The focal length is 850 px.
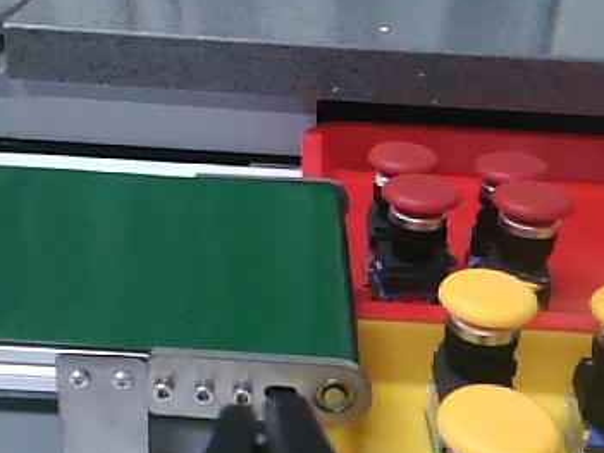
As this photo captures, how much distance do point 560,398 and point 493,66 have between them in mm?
251

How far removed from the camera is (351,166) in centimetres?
61.8

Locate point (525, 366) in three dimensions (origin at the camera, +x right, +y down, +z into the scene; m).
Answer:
(0.105, 0.066, 0.405)

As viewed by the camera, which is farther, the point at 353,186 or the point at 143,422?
the point at 353,186

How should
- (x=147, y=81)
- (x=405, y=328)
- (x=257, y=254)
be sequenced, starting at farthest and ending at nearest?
1. (x=147, y=81)
2. (x=405, y=328)
3. (x=257, y=254)

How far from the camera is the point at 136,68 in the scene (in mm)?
581

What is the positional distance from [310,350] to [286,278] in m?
0.050

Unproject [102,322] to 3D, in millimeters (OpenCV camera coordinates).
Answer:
(-75, 36, 316)

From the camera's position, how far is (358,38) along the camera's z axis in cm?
59.0

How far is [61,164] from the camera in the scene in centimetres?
60.5

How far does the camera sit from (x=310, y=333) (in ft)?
1.045

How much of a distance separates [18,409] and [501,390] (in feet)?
0.698

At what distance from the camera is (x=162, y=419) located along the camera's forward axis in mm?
365

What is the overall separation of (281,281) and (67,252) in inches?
3.68

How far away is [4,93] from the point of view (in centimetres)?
60.3

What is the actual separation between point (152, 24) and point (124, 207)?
234 mm

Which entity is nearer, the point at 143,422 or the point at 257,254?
the point at 143,422

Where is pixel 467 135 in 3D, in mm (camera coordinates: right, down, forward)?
(117, -65, 610)

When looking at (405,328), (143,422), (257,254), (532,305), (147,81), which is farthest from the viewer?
(147,81)

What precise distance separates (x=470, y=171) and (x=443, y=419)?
14.55 inches

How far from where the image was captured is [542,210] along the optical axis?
408 mm

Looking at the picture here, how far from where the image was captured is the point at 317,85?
583 mm

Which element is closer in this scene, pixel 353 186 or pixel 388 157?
pixel 388 157
